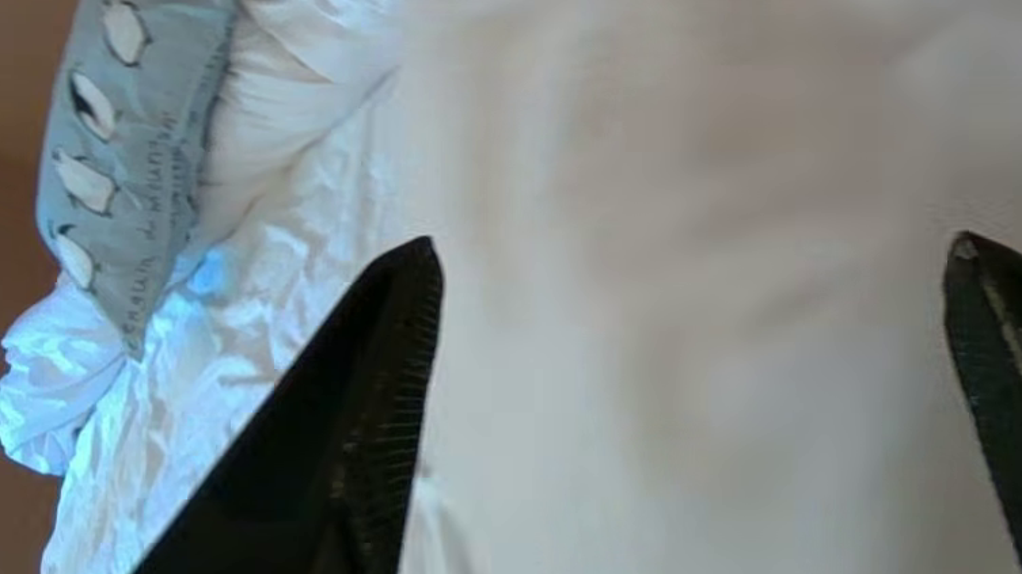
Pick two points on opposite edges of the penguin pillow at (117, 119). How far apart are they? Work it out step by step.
Physical size ≈ 20.9 cm
Endpoints: (51, 106), (204, 137)
Size in pixels = √((204 − 51)² + (137 − 106)²) = 156 px
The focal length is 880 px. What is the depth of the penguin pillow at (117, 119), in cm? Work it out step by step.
Distance = focal length × physical size ÷ size in pixels = 880 × 20.9 ÷ 156 = 117.9 cm
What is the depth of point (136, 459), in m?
1.32
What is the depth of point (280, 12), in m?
1.04
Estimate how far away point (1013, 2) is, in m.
0.44
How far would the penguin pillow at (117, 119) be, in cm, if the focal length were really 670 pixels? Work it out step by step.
Distance = focal length × physical size ÷ size in pixels = 670 × 20.9 ÷ 156 = 89.8 cm
